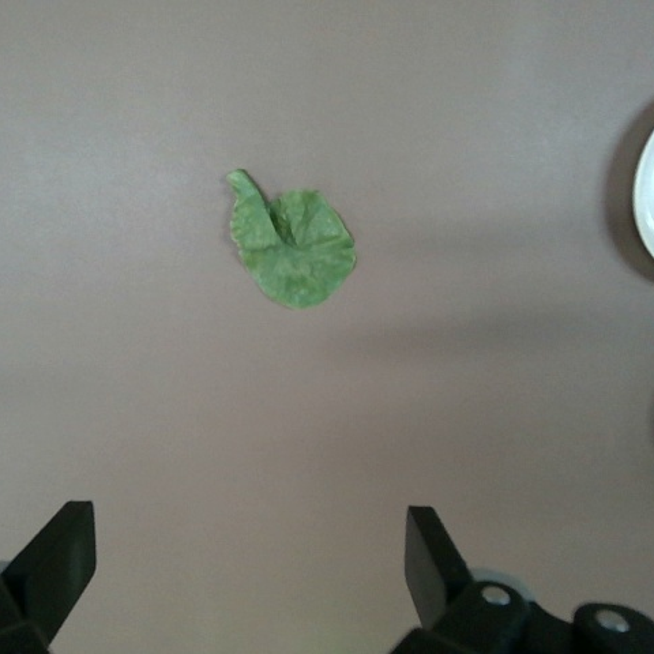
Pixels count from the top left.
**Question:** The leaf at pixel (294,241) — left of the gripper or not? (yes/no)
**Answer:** no

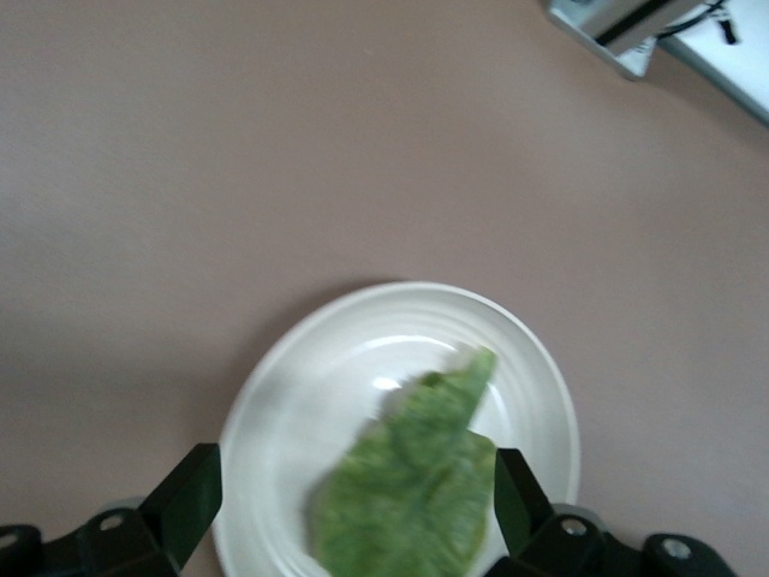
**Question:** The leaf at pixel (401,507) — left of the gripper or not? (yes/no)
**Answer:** no

